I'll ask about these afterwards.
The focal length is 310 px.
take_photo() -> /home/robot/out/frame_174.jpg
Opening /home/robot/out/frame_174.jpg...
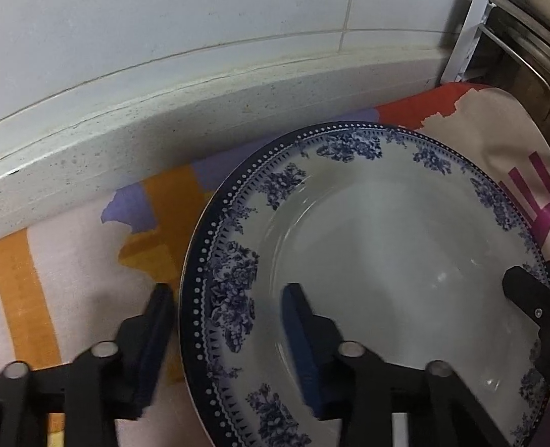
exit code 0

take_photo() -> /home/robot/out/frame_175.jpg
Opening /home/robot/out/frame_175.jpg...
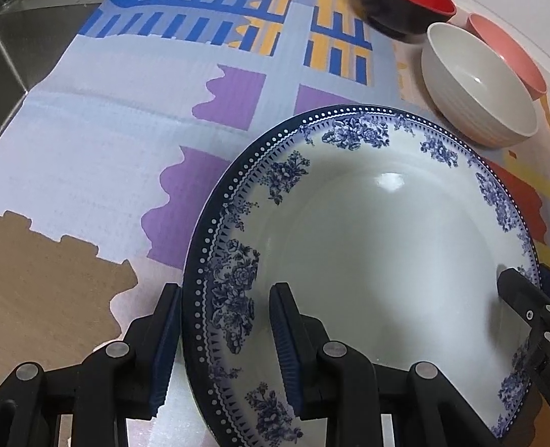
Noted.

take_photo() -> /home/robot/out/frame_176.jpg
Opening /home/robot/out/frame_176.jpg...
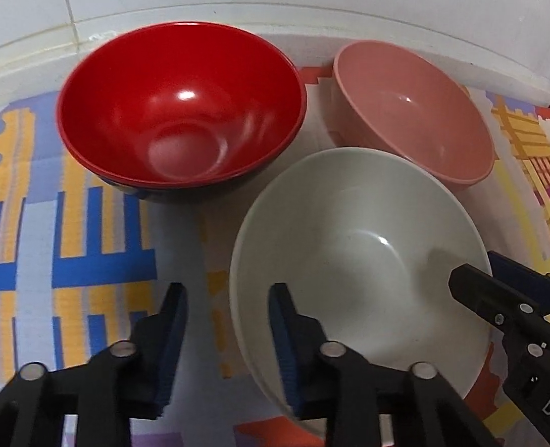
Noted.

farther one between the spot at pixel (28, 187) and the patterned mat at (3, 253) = spot at pixel (28, 187)
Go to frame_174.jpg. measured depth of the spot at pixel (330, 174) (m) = 0.16
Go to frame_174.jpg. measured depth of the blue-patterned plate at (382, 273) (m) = 0.14
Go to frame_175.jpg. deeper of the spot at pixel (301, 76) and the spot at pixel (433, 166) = spot at pixel (301, 76)
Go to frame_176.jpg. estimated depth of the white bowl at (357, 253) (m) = 0.16
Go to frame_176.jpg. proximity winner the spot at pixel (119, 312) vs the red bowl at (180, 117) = spot at pixel (119, 312)
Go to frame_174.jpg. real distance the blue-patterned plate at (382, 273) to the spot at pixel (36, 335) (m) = 0.16
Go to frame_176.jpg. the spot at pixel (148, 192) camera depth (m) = 0.11
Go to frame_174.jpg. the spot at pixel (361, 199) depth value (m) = 0.16
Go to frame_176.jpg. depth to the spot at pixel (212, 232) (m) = 0.17
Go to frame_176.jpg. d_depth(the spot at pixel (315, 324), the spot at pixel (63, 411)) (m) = 0.03
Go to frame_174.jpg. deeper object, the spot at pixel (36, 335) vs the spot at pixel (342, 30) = spot at pixel (342, 30)
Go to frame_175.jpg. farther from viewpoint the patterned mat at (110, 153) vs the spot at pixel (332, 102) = spot at pixel (332, 102)
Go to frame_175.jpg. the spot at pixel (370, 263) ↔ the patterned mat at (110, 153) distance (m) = 0.16
